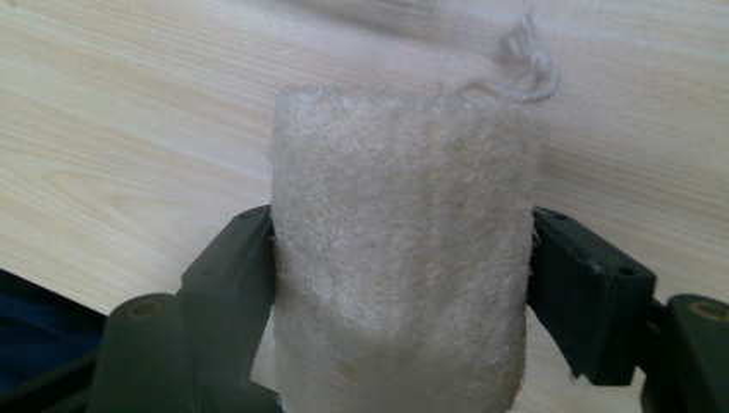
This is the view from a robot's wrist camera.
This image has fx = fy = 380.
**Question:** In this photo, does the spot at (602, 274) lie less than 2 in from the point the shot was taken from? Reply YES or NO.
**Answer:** NO

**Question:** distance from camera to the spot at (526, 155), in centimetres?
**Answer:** 7 cm

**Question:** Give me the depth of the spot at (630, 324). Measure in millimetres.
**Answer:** 67 mm

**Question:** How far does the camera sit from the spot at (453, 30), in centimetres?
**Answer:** 13 cm

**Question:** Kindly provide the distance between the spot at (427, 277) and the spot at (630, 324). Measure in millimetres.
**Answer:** 37 mm

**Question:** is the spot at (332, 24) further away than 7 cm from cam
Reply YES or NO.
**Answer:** YES

